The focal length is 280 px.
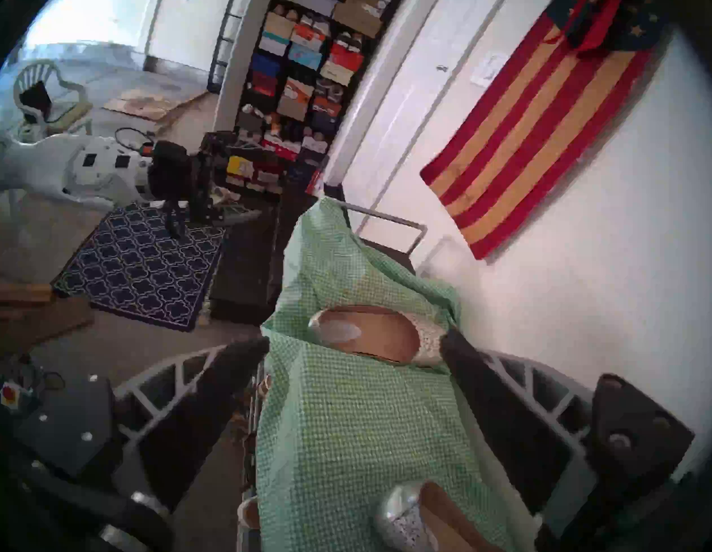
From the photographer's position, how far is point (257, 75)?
1.627 meters

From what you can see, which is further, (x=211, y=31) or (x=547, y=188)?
(x=211, y=31)

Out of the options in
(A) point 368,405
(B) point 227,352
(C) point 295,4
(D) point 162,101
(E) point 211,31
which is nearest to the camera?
(B) point 227,352

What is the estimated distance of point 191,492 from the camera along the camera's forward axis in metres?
0.852

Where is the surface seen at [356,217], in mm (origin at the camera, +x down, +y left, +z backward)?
(-257, -4, -1192)

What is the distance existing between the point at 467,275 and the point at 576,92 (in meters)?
0.396

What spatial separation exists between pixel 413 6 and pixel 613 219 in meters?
1.567

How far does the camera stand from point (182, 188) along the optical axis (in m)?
0.359

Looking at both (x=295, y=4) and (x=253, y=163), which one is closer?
(x=295, y=4)

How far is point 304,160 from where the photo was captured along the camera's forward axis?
211.6 centimetres

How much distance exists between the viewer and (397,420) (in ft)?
1.208

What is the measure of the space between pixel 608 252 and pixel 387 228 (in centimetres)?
66.0

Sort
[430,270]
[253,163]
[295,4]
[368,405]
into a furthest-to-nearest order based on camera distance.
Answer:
[253,163] → [295,4] → [430,270] → [368,405]

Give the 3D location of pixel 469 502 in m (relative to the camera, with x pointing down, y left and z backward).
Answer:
(0.311, -0.156, -0.330)

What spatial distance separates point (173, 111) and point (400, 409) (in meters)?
3.730

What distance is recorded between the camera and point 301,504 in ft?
0.814

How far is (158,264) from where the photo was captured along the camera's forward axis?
142.4 cm

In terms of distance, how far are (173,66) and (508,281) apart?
16.538 feet

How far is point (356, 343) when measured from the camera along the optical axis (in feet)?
1.461

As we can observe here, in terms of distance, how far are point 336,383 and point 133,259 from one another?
1.580 meters

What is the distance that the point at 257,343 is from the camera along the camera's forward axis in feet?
0.338

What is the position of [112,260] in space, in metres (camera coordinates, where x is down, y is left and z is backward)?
(-0.080, 1.311, -1.297)

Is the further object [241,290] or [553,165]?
[241,290]
